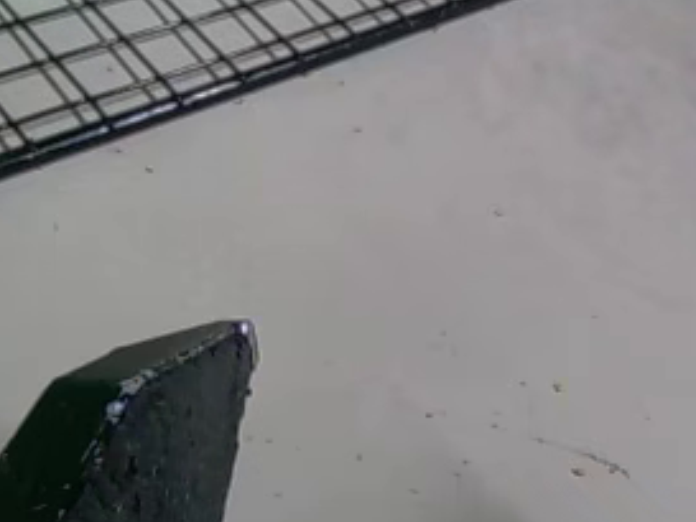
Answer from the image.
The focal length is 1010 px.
**Question:** depth from camera for the spot at <381, 495>
Use a full sentence.
**Answer:** The range from the camera to the spot at <381, 495> is 0.132 m.

**Question:** What's the depth to the spot at <274, 136>? Use a full sentence.
**Answer:** The distance between the lens and the spot at <274, 136> is 0.175 m.

**Question:** In this picture, how far from the camera is the spot at <228, 266>? Use a full sentence.
**Answer:** The spot at <228, 266> has a depth from the camera of 0.155 m.

**Question:** How do the spot at <661, 248> and the spot at <669, 85> compare, which is closer to the camera? Use a full sentence.
**Answer:** Out of the spot at <661, 248> and the spot at <669, 85>, closest to the camera is the spot at <661, 248>.

**Question:** Next, the distance between the spot at <274, 136> and the spot at <669, 85>. Reply in plain English.
**Answer:** Straight-line distance, the spot at <274, 136> to the spot at <669, 85>: 0.081 m.

**Question:** what is distance between the spot at <467, 87> and the spot at <381, 495>
Use a full sentence.
**Answer:** Between the spot at <467, 87> and the spot at <381, 495>, the distance is 0.088 m.

